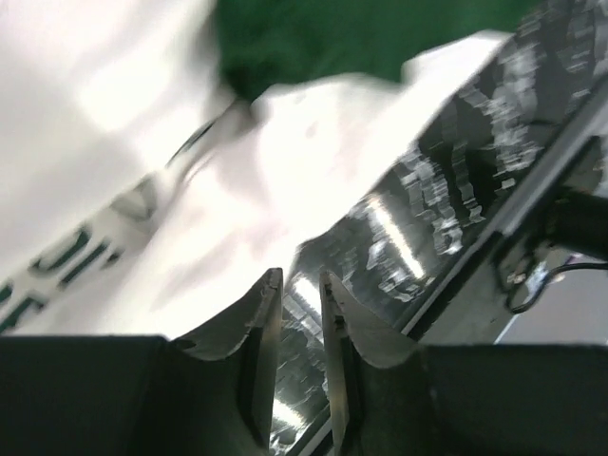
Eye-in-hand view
i need the depth for the dark green t-shirt at 275,42
Report lengths in centimetres.

17.0 cm

am i left of the dark green t-shirt at 275,42
(yes/no)

no

